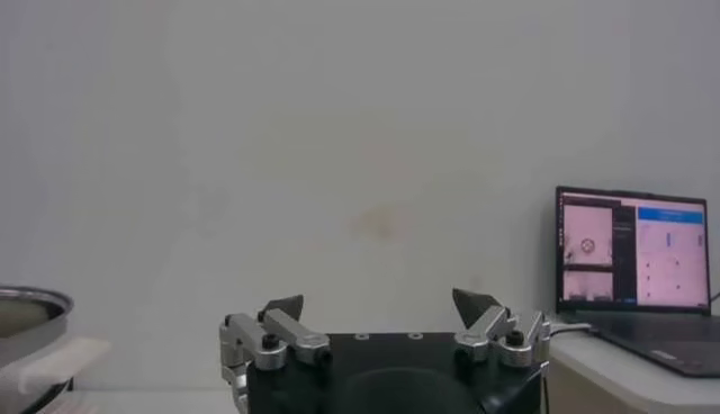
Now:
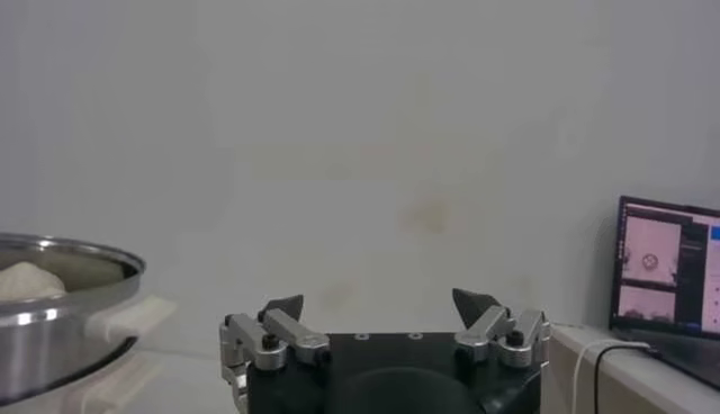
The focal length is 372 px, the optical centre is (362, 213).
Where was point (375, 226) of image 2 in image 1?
[324, 236]
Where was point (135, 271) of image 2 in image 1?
[61, 310]
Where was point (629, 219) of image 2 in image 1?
[566, 208]
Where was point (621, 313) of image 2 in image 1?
[566, 297]
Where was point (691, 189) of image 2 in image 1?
[617, 174]
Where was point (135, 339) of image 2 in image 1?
[62, 385]
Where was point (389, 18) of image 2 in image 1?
[321, 29]
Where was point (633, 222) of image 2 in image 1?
[570, 210]
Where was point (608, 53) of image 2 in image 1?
[532, 52]
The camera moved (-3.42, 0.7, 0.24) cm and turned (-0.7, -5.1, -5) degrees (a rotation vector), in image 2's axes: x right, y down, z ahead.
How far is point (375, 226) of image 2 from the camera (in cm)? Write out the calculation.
In image 1: (324, 236)
Lens distortion: small
Without the rotation = (324, 236) rotated by (0.7, 5.1, 5) degrees = (356, 229)
Disparity in x = 356 − 375 = -19 px
Pixels from centre = 356 − 362 = -6 px
Depth = (focal length × move right − pixels from centre × move ahead) / disparity = (372 × (-3.42) − (-6) × 0.24) / (-19) = (-1272.24 − (-1.44)) / (-19) = -1270.8 / (-19) = 66.9 cm
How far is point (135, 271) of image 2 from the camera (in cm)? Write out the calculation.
In image 1: (61, 310)
Lens distortion: small
Without the rotation = (61, 310) rotated by (0.7, 5.1, 5) degrees = (106, 276)
Disparity in x = 106 − 135 = -29 px
Pixels from centre = 106 − 362 = -256 px
Depth = (focal length × move right − pixels from centre × move ahead) / disparity = (372 × (-3.42) − (-256) × 0.24) / (-29) = (-1272.24 − (-61.44)) / (-29) = -1210.8 / (-29) = 41.8 cm
